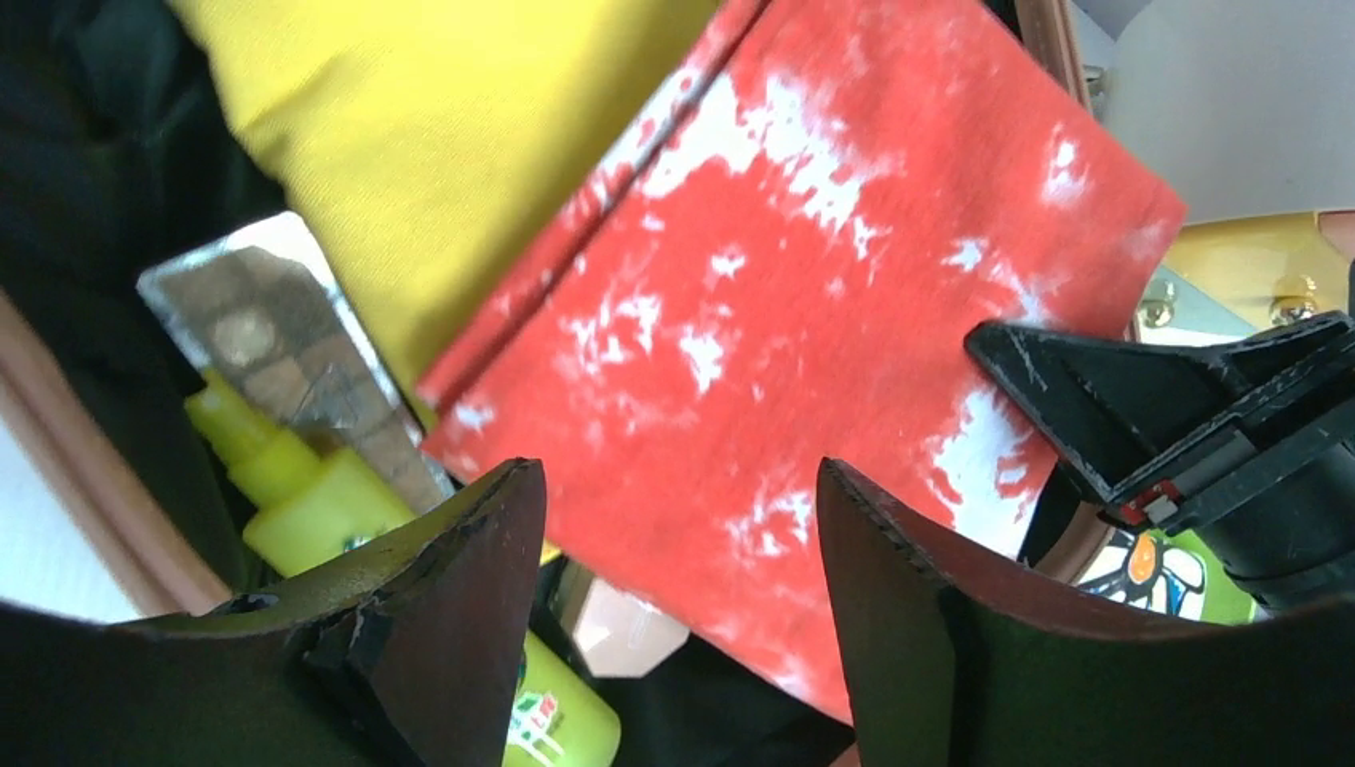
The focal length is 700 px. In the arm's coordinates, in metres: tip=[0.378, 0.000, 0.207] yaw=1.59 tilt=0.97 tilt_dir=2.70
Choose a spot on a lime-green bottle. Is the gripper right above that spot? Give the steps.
Lime-green bottle: at (320, 512)
Where the gripper would land: (496, 433)
Offset right in the image ≈ -0.058 m
Offset up in the image ≈ -0.023 m
Image right, in the arm's axes = (cos(yaw), sin(yaw)) = (cos(1.59), sin(1.59)) = (-0.019, 1.000)
Image up, in the arm's axes = (-sin(yaw), cos(yaw)) = (-1.000, -0.019)
Move = offset right · image right + offset up · image up = -0.058 · (-0.019, 1.000) + (-0.023) · (-1.000, -0.019) = (0.024, -0.058) m
Goal = tip + move = (0.378, 0.000) + (0.024, -0.058) = (0.402, -0.058) m
Length of the move = √(0.024² + (-0.058)²) = 0.063 m
Lined up (within 0.02 m)? 0.063 ≥ 0.02, so no
